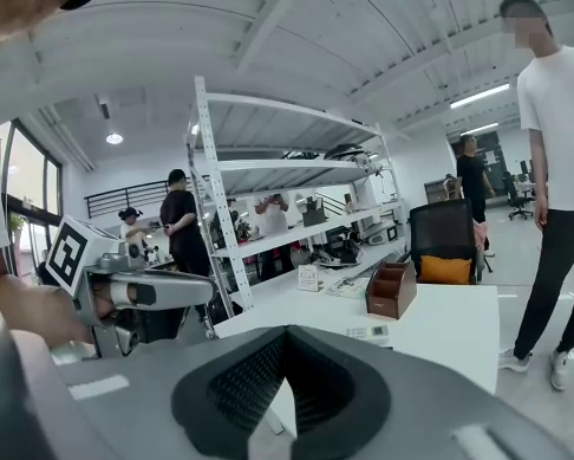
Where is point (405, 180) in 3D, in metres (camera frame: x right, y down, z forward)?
(3.588, -1.532, 4.750)

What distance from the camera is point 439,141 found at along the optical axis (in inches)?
146.70

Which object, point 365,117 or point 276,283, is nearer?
point 276,283

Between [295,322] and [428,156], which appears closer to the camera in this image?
[295,322]

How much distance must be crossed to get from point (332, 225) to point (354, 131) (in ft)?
3.98

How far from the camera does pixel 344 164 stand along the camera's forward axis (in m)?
1.33

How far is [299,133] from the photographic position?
1530mm

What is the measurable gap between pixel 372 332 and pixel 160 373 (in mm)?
454

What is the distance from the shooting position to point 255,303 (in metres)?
1.04

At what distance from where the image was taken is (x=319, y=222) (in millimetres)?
1179

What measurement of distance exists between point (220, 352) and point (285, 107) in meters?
1.35

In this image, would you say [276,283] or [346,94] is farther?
[346,94]

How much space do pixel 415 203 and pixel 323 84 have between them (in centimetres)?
431.4

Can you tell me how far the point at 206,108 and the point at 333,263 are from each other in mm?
1324

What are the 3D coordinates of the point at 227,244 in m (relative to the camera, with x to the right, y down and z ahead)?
(-0.267, 0.062, 0.775)

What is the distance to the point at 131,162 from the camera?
452.3 centimetres

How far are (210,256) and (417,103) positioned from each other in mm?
4620

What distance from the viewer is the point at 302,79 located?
1.98 metres

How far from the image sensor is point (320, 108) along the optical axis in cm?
224.6

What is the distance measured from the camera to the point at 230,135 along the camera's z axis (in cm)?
128.2

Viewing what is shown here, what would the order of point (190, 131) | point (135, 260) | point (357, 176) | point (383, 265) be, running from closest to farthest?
point (135, 260) → point (383, 265) → point (190, 131) → point (357, 176)

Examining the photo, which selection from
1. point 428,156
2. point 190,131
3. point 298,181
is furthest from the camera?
point 428,156

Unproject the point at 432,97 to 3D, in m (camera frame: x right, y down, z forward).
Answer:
(2.935, -2.721, 2.535)
